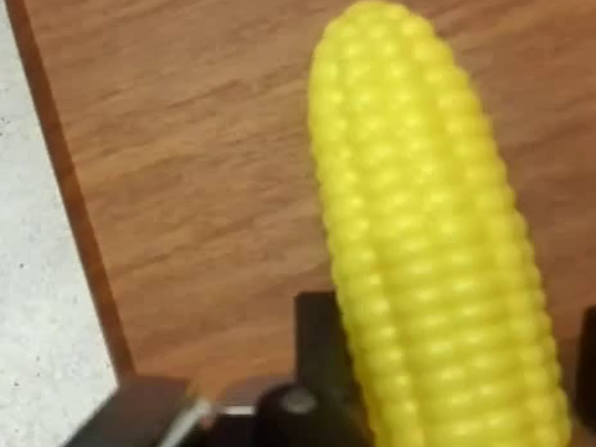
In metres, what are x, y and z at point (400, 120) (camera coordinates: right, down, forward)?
(0.017, -0.018, 0.161)

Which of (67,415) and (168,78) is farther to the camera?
(67,415)

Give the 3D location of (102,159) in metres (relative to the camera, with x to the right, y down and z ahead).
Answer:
(-0.039, -0.013, 0.191)

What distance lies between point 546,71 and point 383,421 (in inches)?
3.02

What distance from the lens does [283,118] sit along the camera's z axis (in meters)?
0.188

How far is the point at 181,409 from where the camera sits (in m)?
0.123

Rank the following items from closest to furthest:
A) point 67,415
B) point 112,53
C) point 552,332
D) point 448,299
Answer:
1. point 448,299
2. point 552,332
3. point 112,53
4. point 67,415

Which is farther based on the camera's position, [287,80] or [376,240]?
[287,80]

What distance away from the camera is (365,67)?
0.545 ft

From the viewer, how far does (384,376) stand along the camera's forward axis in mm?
154

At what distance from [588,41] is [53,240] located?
78.9cm

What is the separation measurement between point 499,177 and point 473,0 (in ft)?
0.144

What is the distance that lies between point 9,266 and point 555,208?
2.647 feet

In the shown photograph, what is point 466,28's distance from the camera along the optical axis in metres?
0.187

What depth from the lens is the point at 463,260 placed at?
0.153 m

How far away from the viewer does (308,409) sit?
0.123 metres

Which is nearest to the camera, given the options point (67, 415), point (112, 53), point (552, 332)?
point (552, 332)

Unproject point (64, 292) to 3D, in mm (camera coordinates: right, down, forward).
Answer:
(-223, 66, 903)

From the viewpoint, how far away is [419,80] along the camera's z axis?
16.4 cm

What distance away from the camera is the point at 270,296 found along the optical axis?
0.182m

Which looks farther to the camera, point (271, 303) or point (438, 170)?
point (271, 303)

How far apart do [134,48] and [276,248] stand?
0.051m

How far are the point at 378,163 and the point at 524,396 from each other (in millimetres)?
46
